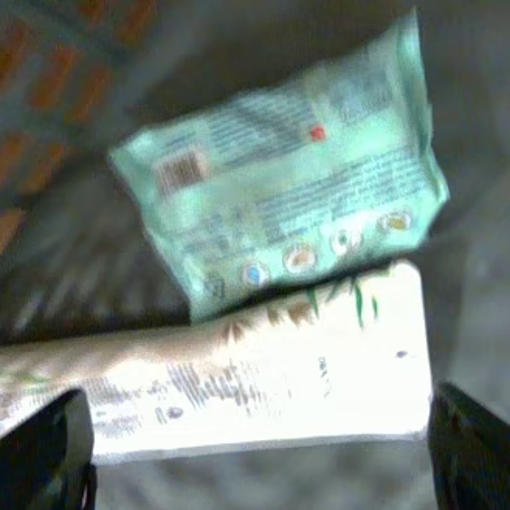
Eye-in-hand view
Describe the barcode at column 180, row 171's position with the gripper's fingertips as the reference point: three values x, y, z in centimetres, camera axes x right, y up, z forward.
(-3.2, 5.9, 10.2)
From the gripper's fingertips, what is the position of the pale green printed pouch, in centimetres? Axes: x right, y up, z forward.
(0.9, 5.2, 8.8)
